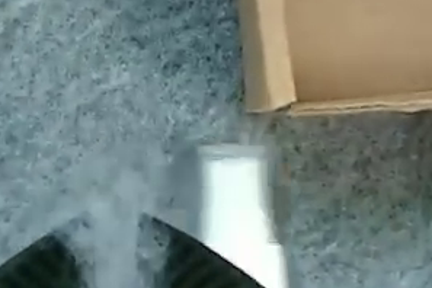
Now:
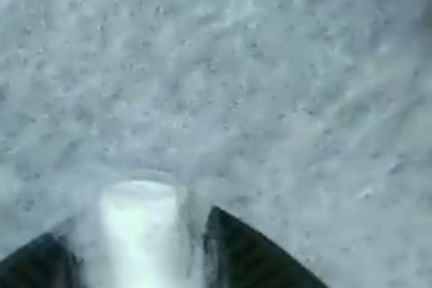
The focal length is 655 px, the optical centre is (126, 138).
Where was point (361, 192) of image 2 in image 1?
[198, 213]
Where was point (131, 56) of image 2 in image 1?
[48, 101]
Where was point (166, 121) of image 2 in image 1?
[67, 148]
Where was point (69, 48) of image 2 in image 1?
[7, 92]
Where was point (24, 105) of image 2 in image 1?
out of view
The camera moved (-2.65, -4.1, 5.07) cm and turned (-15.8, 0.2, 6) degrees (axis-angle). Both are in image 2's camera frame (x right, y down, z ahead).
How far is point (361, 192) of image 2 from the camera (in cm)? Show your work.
In image 1: (198, 213)
Lens distortion: small
Without the rotation = (198, 213) rotated by (15.8, -0.2, -6) degrees = (194, 24)
Shift in y = 24 - 192 = -168 px
Pixels from centre = 24 - 138 = -114 px
Depth = (focal length * move down - pixels from centre * move ahead) / shift = (655 * (-4.1) - (-114) * 5.07) / (-168) = (-2685.5 - (-577.98)) / (-168) = -2107.52 / (-168) = 12.5 cm
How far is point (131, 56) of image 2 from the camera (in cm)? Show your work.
In image 1: (48, 101)
Lens distortion: small
Without the rotation = (48, 101) rotated by (15.8, -0.2, -6) degrees = (28, -78)
Shift in y = -78 - 56 = -134 px
Pixels from centre = -78 - 138 = -216 px
Depth = (focal length * move down - pixels from centre * move ahead) / shift = (655 * (-4.1) - (-216) * 5.07) / (-134) = (-2685.5 - (-1095.12)) / (-134) = -1590.38 / (-134) = 11.9 cm
